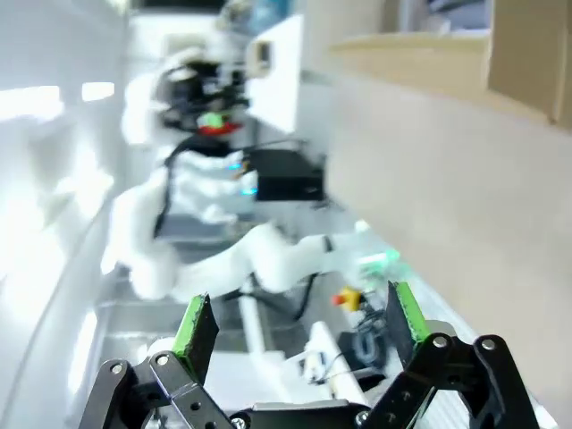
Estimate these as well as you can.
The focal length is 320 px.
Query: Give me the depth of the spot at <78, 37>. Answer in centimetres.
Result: 254.8 cm
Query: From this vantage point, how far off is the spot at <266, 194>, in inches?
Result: 106.1 in
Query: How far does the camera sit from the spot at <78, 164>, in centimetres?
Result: 299.1 cm
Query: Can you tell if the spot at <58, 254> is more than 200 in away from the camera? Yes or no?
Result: No
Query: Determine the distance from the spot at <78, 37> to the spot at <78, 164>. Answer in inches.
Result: 54.8 in
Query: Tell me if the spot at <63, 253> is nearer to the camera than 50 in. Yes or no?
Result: No
